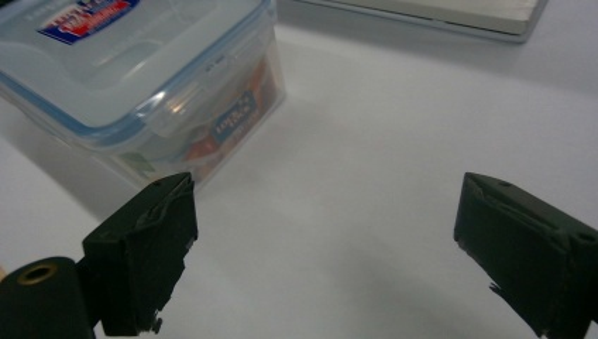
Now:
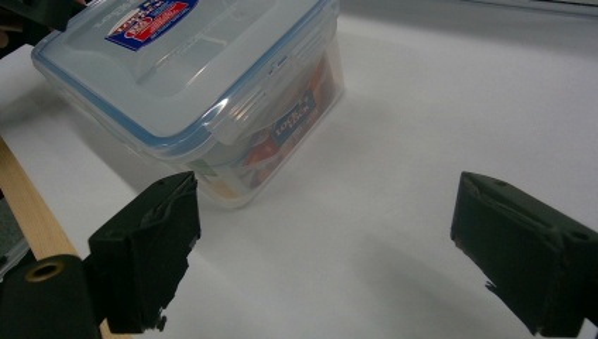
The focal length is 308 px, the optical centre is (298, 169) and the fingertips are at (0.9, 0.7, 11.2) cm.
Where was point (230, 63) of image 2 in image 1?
[170, 62]
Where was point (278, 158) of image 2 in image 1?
[219, 156]
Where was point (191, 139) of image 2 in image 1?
[124, 129]
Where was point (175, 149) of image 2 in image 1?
[107, 139]
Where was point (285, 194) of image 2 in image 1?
[228, 191]
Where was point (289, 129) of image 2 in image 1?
[230, 127]
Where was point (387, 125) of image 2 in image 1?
[329, 126]
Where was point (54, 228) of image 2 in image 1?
out of view
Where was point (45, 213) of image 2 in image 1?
out of view
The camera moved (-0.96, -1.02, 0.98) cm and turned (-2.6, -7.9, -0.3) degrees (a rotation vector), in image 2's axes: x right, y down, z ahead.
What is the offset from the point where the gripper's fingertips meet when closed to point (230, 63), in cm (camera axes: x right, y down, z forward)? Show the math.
Match in image 1: (170, 62)
Lens distortion: small, but the parallax is too slight for a reliable depth
Depth ~ 16.3 cm
Right of the camera = (x - centre x) * depth / focal length = (230 - 298) * 16.3 / 308 = -3.6 cm
Down from the camera = (y - centre y) * depth / focal length = (63 - 169) * 16.3 / 308 = -5.6 cm
From the fingertips = (right, down, depth) - fingertips = (-3.6, -5.6, 16.3) - (0.9, 0.7, 11.2) = (-4.5, -6.3, 5.1) cm
Would the fingertips close on that exact spot? no
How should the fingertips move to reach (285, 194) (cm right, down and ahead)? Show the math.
Match in image 1: (228, 191)
Lens distortion: small
Corrected for the turn = (228, 191) rotated by (2.6, 7.9, 0.3) degrees = (272, 176)
Disparity in y = 176 - 194 = -18 px
Pixels from centre = 176 - 169 = 7 px
Depth = (focal length * move down - pixels from centre * move ahead) / disparity = (308 * (-1.02) - 7 * 0.98) / (-18) = (-314.16 - 6.86) / (-18) = -321.02 / (-18) = 17.8 cm
Right of the camera = (x - centre x) * depth / focal length = (285 - 298) * 17.8 / 308 = -0.8 cm
Down from the camera = (y - centre y) * depth / focal length = (194 - 169) * 17.8 / 308 = 1.4 cm
From the fingertips = (right, down, depth) - fingertips = (-0.8, 1.4, 17.8) - (0.9, 0.7, 11.2) = (-1.7, 0.7, 6.6) cm
Would the fingertips close on that exact spot? no
